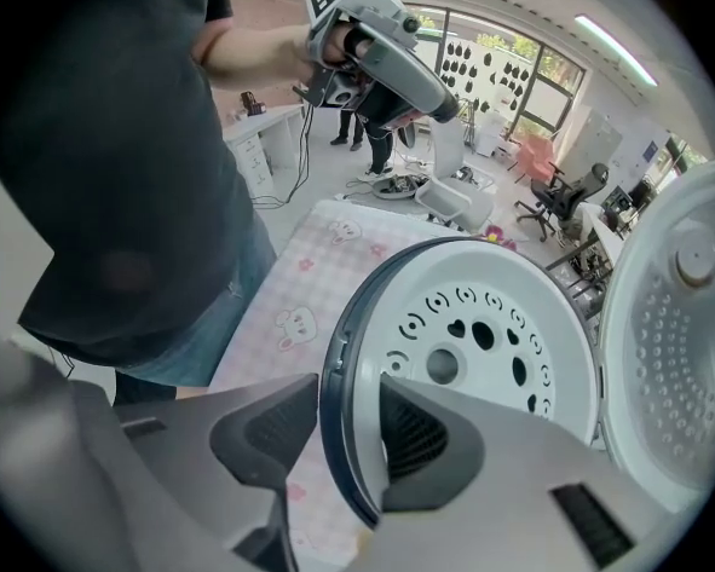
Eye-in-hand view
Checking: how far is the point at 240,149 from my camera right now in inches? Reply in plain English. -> 50.1 inches or so.
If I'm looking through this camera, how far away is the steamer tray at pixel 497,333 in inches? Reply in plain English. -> Estimated at 6.0 inches.
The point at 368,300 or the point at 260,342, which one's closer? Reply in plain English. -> Closer: the point at 368,300
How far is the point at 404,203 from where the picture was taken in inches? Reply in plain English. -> The point at 404,203 sits about 66.6 inches away.
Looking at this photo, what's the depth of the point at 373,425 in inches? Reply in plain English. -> Around 3.5 inches.
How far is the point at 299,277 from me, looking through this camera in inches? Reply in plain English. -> Roughly 15.0 inches from the viewpoint.
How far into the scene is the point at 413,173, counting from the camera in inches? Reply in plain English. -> About 81.1 inches from the camera.
